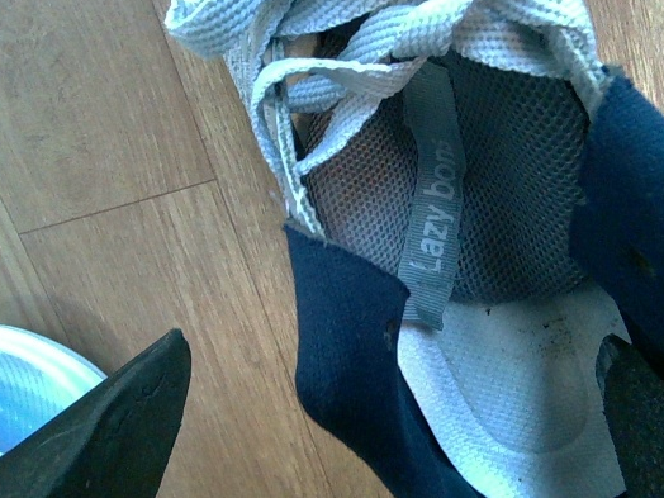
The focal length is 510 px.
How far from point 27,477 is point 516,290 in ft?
0.364

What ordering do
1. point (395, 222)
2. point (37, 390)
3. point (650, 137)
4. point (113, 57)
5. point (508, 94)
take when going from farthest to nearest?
point (37, 390)
point (113, 57)
point (395, 222)
point (508, 94)
point (650, 137)

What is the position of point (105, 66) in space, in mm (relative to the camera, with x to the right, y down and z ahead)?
(-86, -69, 193)

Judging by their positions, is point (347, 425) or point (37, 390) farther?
point (37, 390)

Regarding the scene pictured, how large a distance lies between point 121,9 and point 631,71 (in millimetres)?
175

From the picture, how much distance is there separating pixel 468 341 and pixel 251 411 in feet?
0.413

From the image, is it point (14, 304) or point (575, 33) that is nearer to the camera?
point (575, 33)

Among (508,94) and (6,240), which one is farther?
(6,240)

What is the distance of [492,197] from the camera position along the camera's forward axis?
12.3 centimetres

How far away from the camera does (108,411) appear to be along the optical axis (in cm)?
7.4

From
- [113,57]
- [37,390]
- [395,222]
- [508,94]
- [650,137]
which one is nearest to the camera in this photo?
[650,137]

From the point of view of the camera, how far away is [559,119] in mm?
87

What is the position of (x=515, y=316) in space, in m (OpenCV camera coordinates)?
(0.051, 0.019, 0.139)

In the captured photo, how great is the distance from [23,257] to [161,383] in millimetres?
189

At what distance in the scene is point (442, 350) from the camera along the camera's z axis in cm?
14.3

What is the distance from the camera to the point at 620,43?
0.148 m

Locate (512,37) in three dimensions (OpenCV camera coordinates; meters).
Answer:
(0.028, -0.033, 0.077)

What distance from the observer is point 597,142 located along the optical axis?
0.250 ft

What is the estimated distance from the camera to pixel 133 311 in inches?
9.02

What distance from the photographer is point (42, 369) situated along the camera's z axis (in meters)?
0.215

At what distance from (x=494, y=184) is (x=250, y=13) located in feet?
0.230

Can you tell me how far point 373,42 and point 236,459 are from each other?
0.717 ft

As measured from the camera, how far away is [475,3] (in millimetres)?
74
